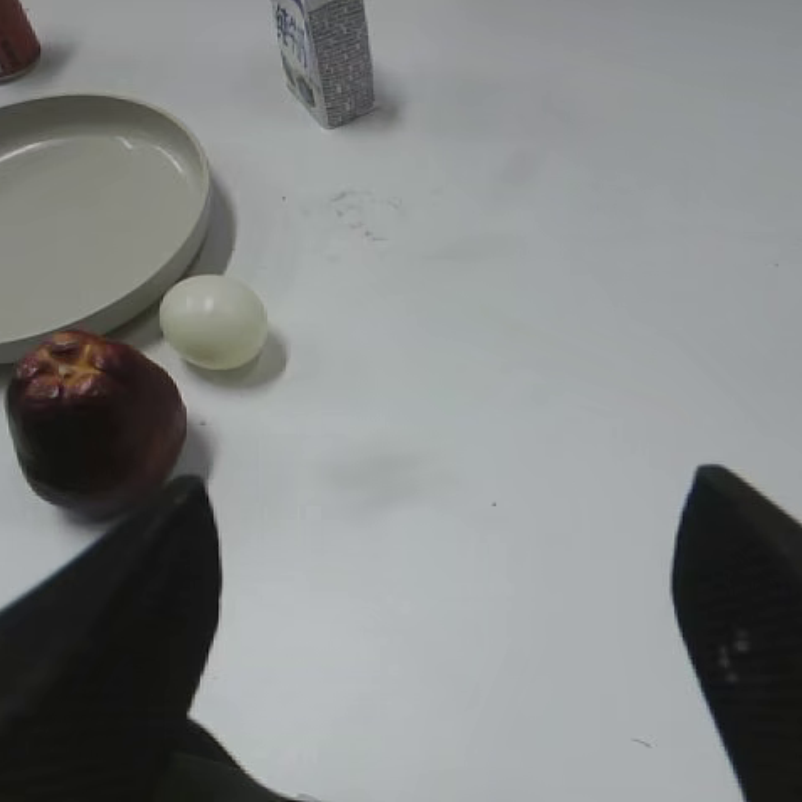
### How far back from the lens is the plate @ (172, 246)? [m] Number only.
0.450

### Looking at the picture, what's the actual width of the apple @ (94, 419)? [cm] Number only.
7.0

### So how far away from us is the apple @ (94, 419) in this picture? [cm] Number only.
31.1

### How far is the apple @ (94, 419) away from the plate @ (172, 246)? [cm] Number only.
16.5

